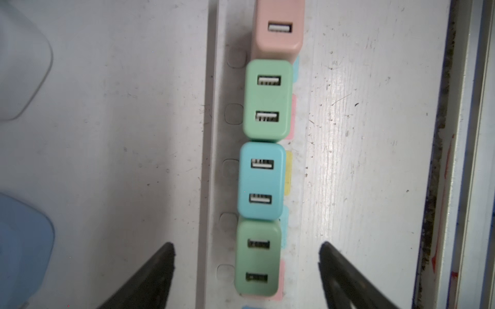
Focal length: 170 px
Is the pink plug seen at column 278, row 26 offset to the right relative to the end effector? True or false?

true

In the camera frame, which vertical direction should the end effector take to move toward the power strip: up or down?

up

Direction in the image for moving the power strip to the pink plug seen at column 278, row 26? Answer up or down.

up

Depth from the camera, the power strip as reference: is the blue plug seen at column 261, row 180 farther or closer?

closer

In the camera image, which side of the power strip is the hand on: right or left?

right

Would the gripper's straight-line trajectory pass more than 0.63 inches from the blue plug? True or false?

true

If the camera-carrying gripper advances 4 inches, do the fingertips stop short of the point even with the pink plug seen at column 278, row 26? True or false?

false

